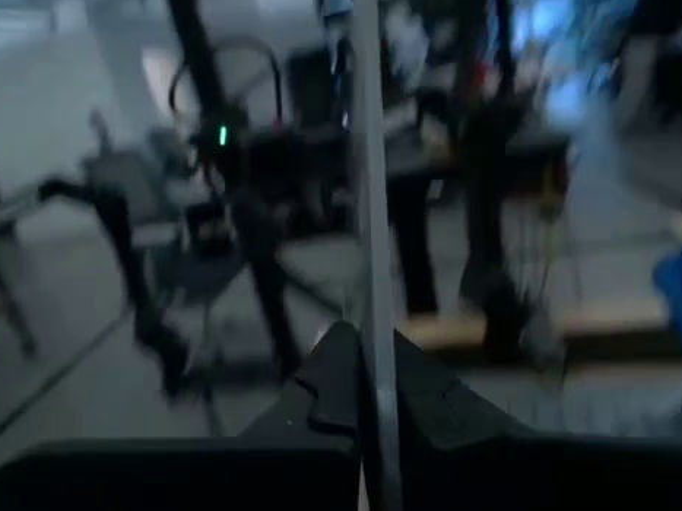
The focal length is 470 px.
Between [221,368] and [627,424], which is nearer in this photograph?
[627,424]

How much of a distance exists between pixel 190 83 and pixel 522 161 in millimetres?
700

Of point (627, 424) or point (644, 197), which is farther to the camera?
point (644, 197)

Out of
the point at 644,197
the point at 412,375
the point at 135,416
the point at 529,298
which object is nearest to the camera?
the point at 412,375

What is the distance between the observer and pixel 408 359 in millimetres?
81

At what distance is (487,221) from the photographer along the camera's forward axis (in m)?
0.698

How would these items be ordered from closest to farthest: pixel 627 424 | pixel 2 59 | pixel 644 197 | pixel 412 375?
pixel 412 375 < pixel 627 424 < pixel 644 197 < pixel 2 59

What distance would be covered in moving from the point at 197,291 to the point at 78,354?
48.98 inches

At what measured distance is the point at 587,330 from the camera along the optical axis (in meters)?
0.796

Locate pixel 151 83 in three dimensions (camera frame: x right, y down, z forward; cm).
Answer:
(-199.2, -179.6, 481.7)

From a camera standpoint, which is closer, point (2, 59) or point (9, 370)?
point (9, 370)

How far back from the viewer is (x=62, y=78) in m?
4.448

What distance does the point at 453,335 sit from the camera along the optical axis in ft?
2.814

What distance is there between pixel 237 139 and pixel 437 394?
1.575ft

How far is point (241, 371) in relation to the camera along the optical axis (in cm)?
89.1

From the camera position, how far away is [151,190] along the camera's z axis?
2.172 m

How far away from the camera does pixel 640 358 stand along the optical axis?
73.3 cm

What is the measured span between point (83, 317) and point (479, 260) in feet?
10.484

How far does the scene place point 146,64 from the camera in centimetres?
476.0

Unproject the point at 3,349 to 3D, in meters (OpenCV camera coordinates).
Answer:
(-2.227, 0.622, 2.950)

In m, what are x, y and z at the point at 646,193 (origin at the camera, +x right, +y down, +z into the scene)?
(2.020, -0.412, 3.253)

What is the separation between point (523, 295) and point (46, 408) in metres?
2.371

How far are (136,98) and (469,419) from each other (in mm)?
5446
